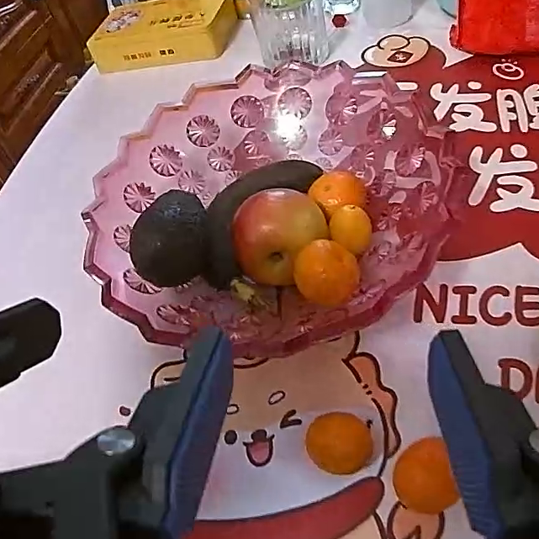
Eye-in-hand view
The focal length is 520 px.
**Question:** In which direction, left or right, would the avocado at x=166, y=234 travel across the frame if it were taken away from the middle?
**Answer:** left

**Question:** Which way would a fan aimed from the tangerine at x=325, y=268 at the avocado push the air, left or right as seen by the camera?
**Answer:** left

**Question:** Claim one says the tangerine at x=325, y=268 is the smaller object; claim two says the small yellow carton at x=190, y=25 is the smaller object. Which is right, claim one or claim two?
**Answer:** claim one

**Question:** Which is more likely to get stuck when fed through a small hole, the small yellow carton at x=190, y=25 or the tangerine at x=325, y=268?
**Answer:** the small yellow carton

